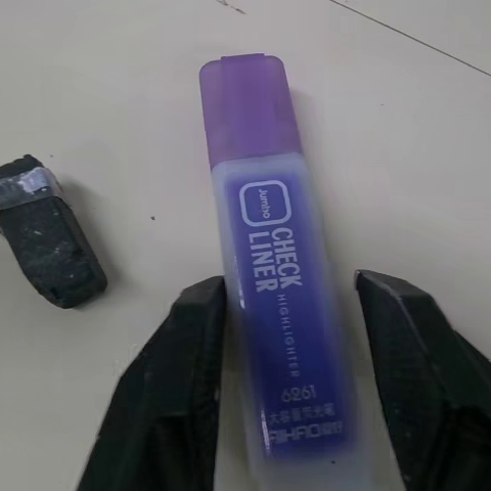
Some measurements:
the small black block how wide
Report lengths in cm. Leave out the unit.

1.7

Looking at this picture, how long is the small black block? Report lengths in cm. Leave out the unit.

4.2

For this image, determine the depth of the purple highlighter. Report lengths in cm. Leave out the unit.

9.7

